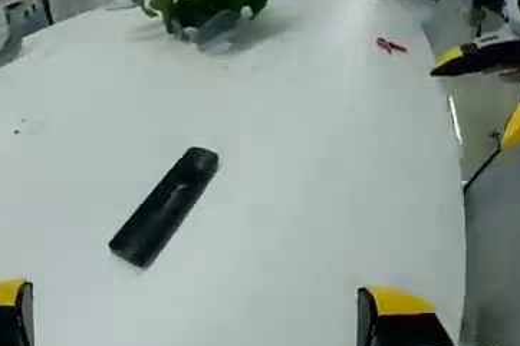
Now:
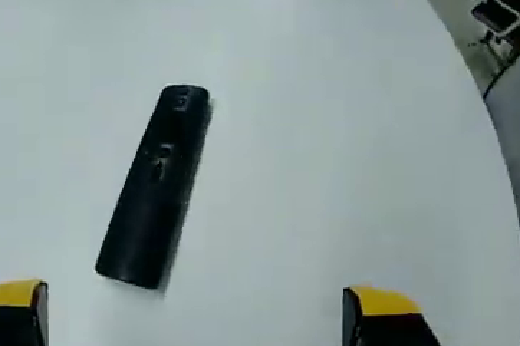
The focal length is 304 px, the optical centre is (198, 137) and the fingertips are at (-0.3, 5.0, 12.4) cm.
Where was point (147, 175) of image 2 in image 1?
[160, 199]
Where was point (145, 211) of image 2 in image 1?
[152, 219]
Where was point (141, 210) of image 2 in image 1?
[150, 218]
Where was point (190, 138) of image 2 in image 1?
[196, 184]
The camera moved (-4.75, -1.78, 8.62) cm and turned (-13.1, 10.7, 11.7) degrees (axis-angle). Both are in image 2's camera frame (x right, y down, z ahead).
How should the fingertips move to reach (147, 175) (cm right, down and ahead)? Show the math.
Match in image 1: (160, 199)
Lens distortion: small
Corrected for the turn = (160, 199) rotated by (13.1, -10.7, -11.7) degrees = (109, 142)
Shift in x = 109 - 147 = -38 px
Pixels from centre = 109 - 198 = -89 px
Depth = (focal length × move right - pixels from centre × move ahead) / shift = (304 × (-4.75) - (-89) × 8.62) / (-38) = (-1444 - (-767.18)) / (-38) = -676.82 / (-38) = 17.8 cm
Right of the camera = (x - centre x) × depth / focal length = (147 - 198) × 17.8 / 304 = -3.0 cm
Down from the camera = (y - centre y) × depth / focal length = (175 - 137) × 17.8 / 304 = 2.2 cm
Offset = (right, down, depth) - fingertips = (-3.0, 2.2, 17.8) - (-0.3, 5.0, 12.4) = (-2.7, -2.8, 5.4) cm
Between the fingers? no
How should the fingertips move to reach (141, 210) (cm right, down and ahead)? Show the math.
Match in image 1: (150, 218)
Lens distortion: small
Corrected for the turn = (150, 218) rotated by (13.1, -10.7, -11.7) degrees = (103, 163)
Shift in y = 163 - 210 = -47 px
Pixels from centre = 163 - 137 = 26 px
Depth = (focal length × move down - pixels from centre × move ahead) / shift = (304 × (-1.78) - 26 × 8.62) / (-47) = (-541.12 - 224.12) / (-47) = -765.24 / (-47) = 16.3 cm
Right of the camera = (x - centre x) × depth / focal length = (141 - 198) × 16.3 / 304 = -3.1 cm
Down from the camera = (y - centre y) × depth / focal length = (210 - 137) × 16.3 / 304 = 3.9 cm
Offset = (right, down, depth) - fingertips = (-3.1, 3.9, 16.3) - (-0.3, 5.0, 12.4) = (-2.8, -1.1, 3.9) cm
Between the fingers? no
